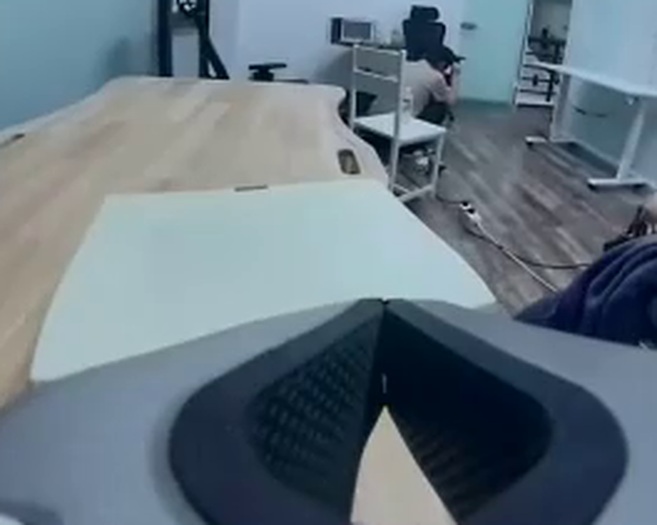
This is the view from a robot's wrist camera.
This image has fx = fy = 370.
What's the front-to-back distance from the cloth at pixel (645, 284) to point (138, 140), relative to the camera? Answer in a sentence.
The distance from the camera to point (138, 140) minus the distance to the cloth at pixel (645, 284) comes out to 472 millimeters.
